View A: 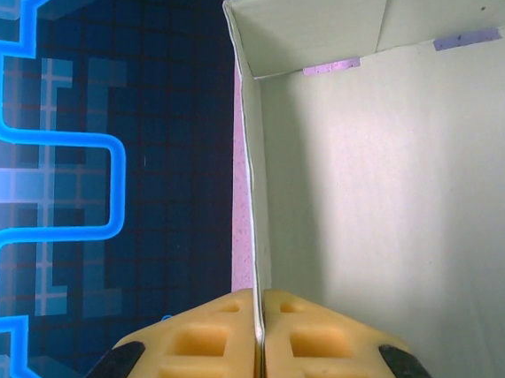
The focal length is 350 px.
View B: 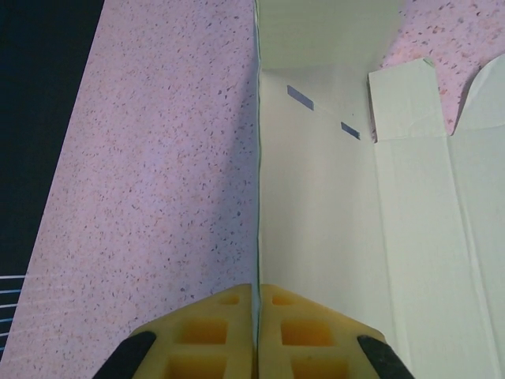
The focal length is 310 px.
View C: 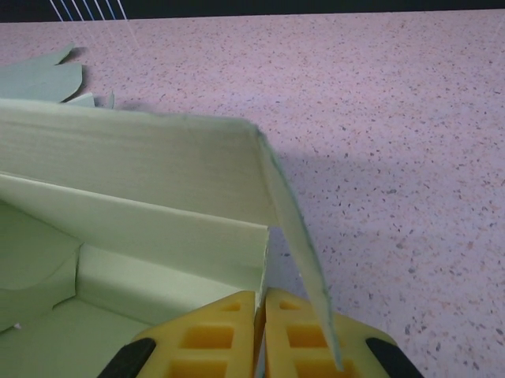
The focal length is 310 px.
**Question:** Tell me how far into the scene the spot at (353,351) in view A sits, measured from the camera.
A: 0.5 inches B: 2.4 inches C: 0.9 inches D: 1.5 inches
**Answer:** B

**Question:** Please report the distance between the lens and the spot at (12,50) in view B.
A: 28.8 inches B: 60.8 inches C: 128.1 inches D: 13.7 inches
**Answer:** D

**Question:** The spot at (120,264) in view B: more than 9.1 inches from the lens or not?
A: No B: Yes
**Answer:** B

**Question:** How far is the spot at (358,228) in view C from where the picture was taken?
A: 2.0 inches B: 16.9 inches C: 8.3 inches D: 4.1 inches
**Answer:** C

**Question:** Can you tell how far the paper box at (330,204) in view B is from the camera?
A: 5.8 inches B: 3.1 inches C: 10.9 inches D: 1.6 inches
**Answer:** A

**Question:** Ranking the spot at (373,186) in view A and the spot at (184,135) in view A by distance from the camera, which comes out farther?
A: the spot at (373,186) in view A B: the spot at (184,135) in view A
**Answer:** B

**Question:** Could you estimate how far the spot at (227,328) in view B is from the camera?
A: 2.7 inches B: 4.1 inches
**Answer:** A

